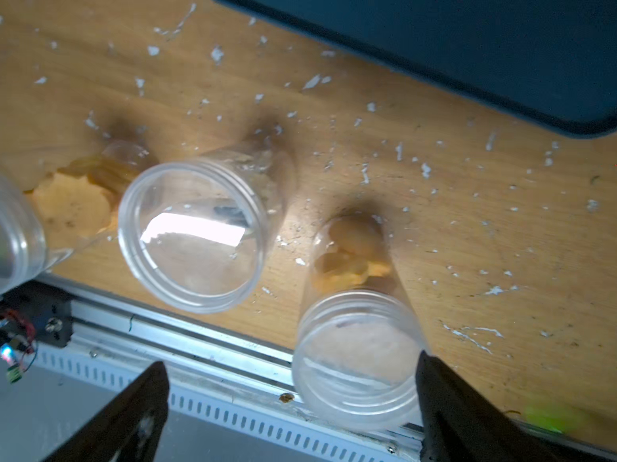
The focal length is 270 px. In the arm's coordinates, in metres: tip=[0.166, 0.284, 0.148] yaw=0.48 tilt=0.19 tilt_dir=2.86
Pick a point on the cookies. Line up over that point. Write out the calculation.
Cookies: at (348, 253)
Going straight down, the gripper lands at: (315, 229)
Offset right in the picture ≈ 0.023 m
Offset up in the picture ≈ 0.007 m, after correcting for the viewing angle (in raw pixels, the point is below the landing spot)
Picture right, in the arm's axes = (cos(yaw), sin(yaw)) = (cos(0.48), sin(0.48)) = (0.887, 0.462)
Picture up, in the arm's axes = (-sin(yaw), cos(yaw)) = (-0.462, 0.887)
Move = offset right × picture right + offset up × picture up = 0.023 × (0.887, 0.462) + 0.007 × (-0.462, 0.887) = (0.017, 0.017) m
New position = tip + move = (0.166, 0.284) + (0.017, 0.017) = (0.183, 0.301) m
Length of the move = √(0.017² + 0.017²) = 0.024 m
Already lined up (within 0.02 m)? 0.024 ≥ 0.02, so no
